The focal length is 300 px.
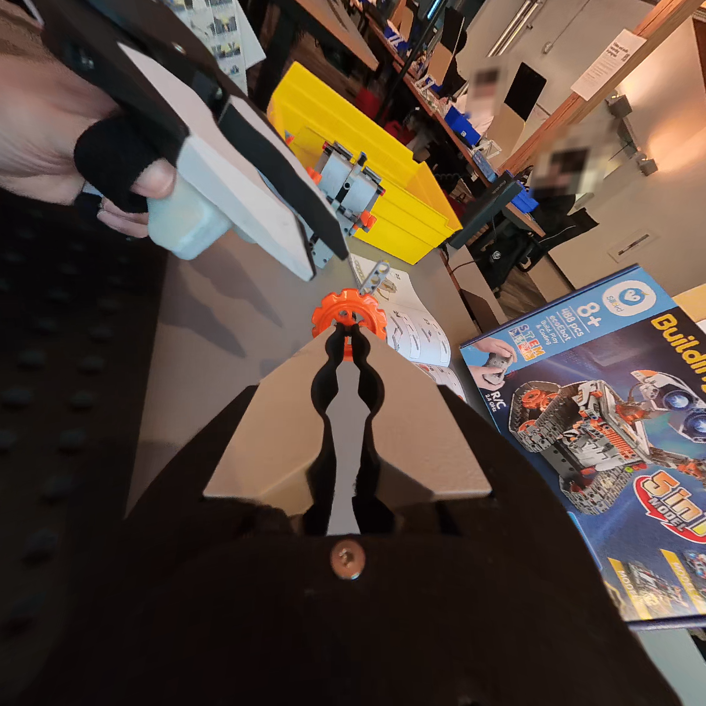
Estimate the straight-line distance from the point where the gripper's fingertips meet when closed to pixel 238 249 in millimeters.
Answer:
219

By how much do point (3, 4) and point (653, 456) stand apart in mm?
2520

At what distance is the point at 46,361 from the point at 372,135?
1.890 ft

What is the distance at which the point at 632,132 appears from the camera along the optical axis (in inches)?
194.99

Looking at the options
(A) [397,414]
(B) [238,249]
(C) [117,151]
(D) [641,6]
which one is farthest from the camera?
(D) [641,6]

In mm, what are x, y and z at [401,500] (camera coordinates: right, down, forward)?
(11, 35, 69)

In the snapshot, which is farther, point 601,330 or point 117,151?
point 601,330

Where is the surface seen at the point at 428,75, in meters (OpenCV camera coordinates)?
(0.739, -2.701, 2.884)

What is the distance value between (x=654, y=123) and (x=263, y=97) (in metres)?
7.04

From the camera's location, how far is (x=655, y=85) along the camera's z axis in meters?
4.45

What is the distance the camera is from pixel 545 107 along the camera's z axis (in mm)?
4891

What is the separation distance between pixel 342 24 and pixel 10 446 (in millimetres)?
1857

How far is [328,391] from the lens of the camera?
10.5 centimetres

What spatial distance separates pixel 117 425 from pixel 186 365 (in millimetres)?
65

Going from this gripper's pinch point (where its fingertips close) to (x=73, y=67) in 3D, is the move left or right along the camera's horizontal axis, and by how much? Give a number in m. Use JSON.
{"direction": "left", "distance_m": 0.092}

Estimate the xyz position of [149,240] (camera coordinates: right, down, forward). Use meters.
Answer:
(-0.159, -0.088, 0.231)

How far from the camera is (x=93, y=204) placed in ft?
0.57

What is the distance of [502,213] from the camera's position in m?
2.29

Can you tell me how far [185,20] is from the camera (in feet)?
3.33

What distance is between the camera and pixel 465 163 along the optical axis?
2350 millimetres

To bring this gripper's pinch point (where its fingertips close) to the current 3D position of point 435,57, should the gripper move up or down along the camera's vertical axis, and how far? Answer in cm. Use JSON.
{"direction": "up", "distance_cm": 276.7}

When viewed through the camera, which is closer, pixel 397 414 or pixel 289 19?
pixel 397 414

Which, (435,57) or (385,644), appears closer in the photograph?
(385,644)

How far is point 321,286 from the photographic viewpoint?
35.8 centimetres

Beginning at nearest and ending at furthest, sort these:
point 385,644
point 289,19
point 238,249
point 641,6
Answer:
1. point 385,644
2. point 238,249
3. point 289,19
4. point 641,6

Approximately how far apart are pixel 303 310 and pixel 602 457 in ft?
1.16

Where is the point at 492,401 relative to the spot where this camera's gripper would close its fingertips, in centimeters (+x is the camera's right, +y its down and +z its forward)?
(18.2, 7.6, 23.1)
